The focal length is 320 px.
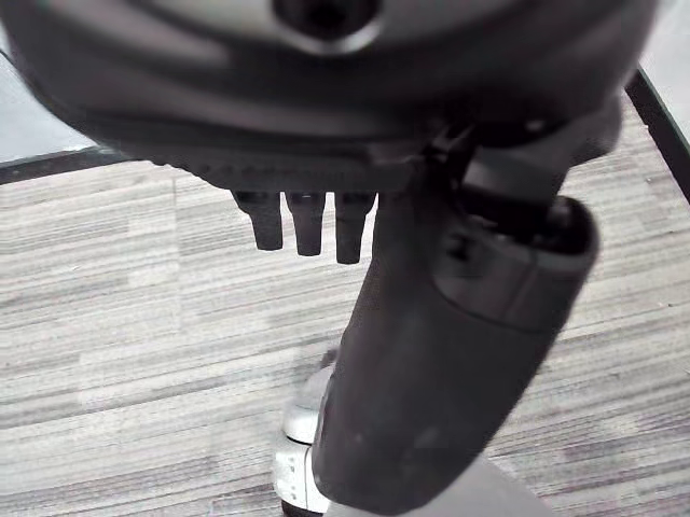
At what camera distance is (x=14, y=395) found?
0.540 metres

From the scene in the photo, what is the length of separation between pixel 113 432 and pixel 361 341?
0.624 m

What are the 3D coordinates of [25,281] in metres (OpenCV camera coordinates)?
(-0.608, 0.022, 0.610)

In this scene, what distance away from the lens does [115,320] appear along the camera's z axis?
1.934 feet

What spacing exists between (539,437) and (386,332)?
60.7cm

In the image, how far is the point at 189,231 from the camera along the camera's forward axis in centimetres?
65.7

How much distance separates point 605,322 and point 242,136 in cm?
74.8

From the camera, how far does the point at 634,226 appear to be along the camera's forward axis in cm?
66.2

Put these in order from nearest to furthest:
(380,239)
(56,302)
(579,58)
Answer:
1. (579,58)
2. (380,239)
3. (56,302)

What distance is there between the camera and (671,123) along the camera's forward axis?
0.699 meters

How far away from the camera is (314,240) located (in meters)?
0.149

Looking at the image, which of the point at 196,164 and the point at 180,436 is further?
the point at 180,436

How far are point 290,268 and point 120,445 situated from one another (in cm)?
39.9

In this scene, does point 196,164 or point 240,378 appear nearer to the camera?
point 196,164

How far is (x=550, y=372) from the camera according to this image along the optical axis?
22.49 inches

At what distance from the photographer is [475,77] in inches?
1.82

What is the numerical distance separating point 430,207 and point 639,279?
78.6 centimetres

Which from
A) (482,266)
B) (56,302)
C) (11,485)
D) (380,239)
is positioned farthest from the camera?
(56,302)

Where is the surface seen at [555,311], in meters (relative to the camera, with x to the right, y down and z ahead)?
(0.043, 0.009, 0.066)

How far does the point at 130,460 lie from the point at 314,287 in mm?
405

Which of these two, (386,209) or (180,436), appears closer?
(386,209)

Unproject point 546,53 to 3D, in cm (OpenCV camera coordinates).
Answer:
(2.7, -2.9, 4.4)

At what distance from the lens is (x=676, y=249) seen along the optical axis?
2.118 ft
